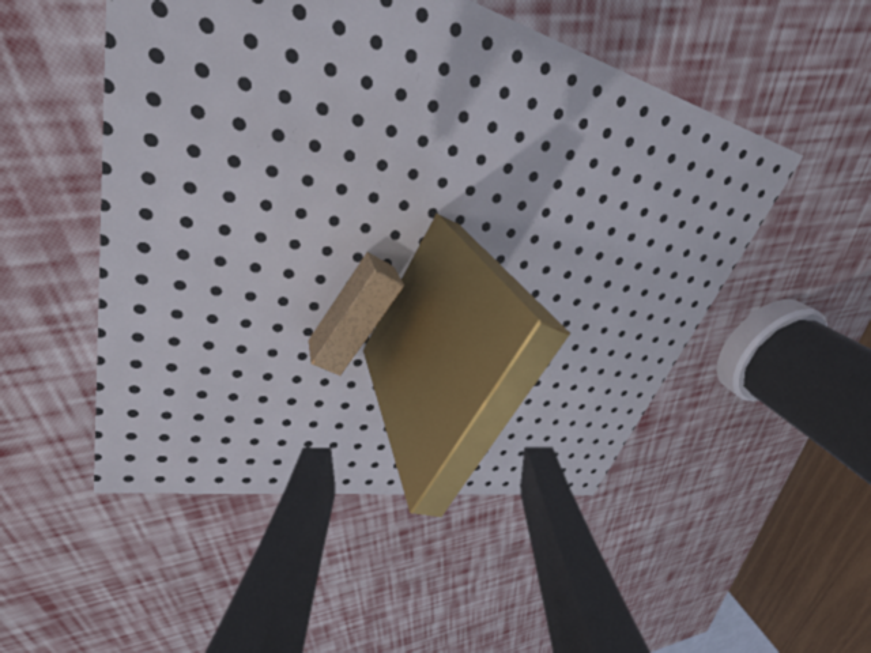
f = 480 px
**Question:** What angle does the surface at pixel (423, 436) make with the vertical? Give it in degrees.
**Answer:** 0

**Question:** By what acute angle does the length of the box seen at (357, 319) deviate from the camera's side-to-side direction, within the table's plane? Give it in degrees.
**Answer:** 53

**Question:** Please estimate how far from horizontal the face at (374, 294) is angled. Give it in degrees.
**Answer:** 0

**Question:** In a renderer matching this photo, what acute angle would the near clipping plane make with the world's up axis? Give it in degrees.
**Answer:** 56

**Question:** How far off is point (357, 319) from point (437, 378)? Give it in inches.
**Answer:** 3

